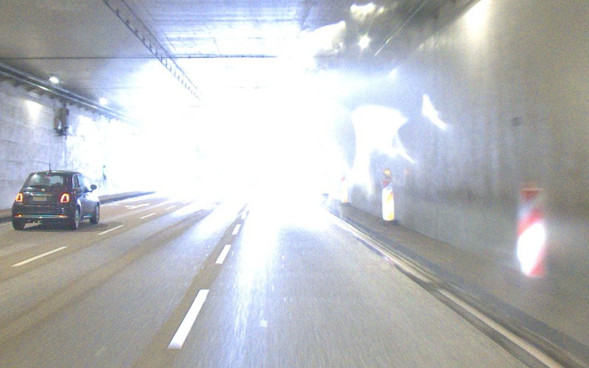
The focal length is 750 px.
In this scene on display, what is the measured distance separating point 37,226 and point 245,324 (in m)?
12.4

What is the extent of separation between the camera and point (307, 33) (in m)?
21.2

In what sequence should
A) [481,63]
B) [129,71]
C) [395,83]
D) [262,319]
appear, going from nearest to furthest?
[262,319] → [481,63] → [395,83] → [129,71]

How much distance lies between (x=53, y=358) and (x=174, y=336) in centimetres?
117

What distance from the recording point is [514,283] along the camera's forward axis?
8.90 metres

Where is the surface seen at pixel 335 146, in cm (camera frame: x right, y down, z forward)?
(221, -192, 3989)

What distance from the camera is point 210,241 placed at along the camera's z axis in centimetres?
1593

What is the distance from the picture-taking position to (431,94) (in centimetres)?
1646

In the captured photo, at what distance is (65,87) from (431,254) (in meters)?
23.9

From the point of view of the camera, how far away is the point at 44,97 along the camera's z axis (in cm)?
3001

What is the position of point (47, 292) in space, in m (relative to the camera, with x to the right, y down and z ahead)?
(-3.11, 1.30, 9.43)

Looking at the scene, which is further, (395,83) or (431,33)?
(395,83)

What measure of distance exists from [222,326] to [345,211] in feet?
60.4

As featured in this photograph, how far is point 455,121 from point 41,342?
381 inches

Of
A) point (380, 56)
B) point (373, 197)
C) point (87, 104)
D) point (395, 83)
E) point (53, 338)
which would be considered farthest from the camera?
point (87, 104)

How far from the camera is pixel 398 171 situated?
2090 cm

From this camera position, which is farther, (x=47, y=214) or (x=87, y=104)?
(x=87, y=104)

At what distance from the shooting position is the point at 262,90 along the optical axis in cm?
3598

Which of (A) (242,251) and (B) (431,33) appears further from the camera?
(B) (431,33)

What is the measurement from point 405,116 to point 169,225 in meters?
6.99

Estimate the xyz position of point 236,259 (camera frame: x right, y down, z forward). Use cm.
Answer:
(-99, 122, 1268)

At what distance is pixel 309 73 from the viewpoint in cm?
3042

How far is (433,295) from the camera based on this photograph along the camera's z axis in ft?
30.1
